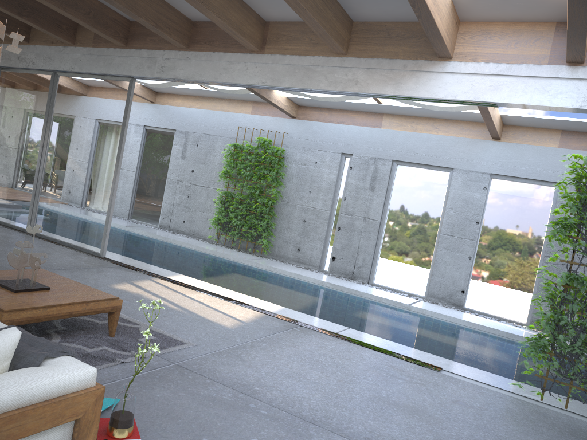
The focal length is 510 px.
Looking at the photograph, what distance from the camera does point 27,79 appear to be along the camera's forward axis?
28.8 feet

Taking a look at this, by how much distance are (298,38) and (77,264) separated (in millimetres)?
4168

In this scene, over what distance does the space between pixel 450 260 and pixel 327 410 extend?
20.3ft

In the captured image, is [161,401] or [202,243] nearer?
[161,401]

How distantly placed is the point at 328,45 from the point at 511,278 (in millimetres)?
5536

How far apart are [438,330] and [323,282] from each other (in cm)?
256

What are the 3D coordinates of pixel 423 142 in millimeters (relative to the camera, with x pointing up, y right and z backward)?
(1464, 2448, -9585)

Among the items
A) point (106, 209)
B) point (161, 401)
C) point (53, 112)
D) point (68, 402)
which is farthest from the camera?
point (53, 112)

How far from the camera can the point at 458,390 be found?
15.3 feet

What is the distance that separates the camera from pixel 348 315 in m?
7.20

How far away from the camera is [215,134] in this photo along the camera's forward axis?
39.2ft

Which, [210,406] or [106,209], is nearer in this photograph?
[210,406]

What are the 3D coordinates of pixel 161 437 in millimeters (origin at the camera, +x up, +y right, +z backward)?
(-1232, -743, -2871)

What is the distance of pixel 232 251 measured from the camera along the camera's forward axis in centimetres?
1096

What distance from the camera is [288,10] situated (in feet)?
19.0

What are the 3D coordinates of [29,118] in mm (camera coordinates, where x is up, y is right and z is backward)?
(1730, -4513, -8691)

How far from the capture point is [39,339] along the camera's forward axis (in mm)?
2538

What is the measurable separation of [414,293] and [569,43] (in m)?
6.05

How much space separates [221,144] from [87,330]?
26.2 feet

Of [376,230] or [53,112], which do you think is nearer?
[53,112]

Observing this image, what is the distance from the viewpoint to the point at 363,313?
24.7ft

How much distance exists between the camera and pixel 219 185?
11.8 metres

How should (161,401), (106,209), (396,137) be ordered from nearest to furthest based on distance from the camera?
(161,401)
(106,209)
(396,137)
